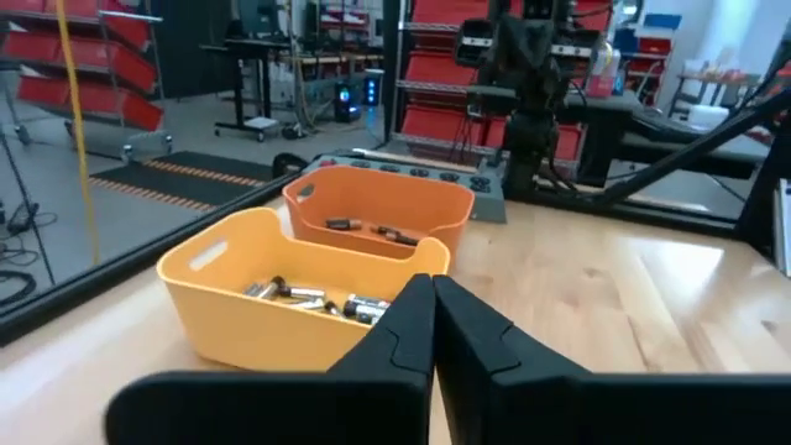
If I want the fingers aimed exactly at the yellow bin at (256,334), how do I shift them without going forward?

Translate 10.8 centimetres to the left and 10.6 centimetres down.

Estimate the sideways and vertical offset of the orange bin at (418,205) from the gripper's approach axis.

The sideways and vertical offset from the gripper's axis to the orange bin at (418,205) is 1.4 centimetres to the right and 9.9 centimetres down.

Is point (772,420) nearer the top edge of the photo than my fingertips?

No.

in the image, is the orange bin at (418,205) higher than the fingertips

Yes.

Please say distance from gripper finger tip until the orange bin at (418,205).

The fingertips are 41.9 centimetres from the orange bin at (418,205).

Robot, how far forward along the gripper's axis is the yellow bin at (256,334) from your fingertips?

13.4 centimetres from the fingertips.

